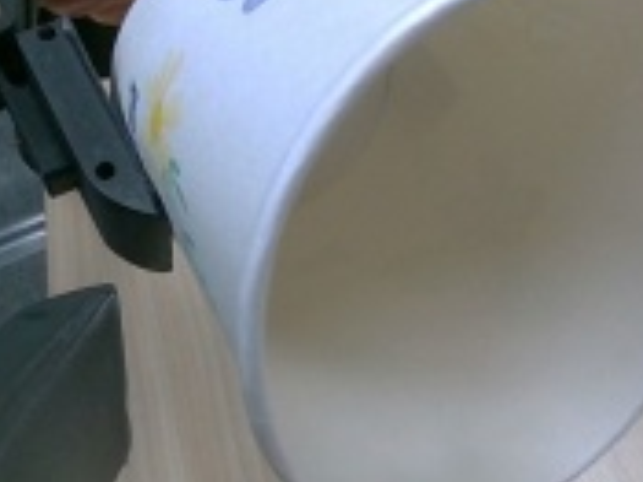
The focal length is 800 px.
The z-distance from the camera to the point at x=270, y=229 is 6.7 cm.
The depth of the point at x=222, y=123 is 8.3 cm.
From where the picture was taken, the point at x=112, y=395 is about 7.9 cm away.
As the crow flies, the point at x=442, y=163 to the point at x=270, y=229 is 7.2 cm.
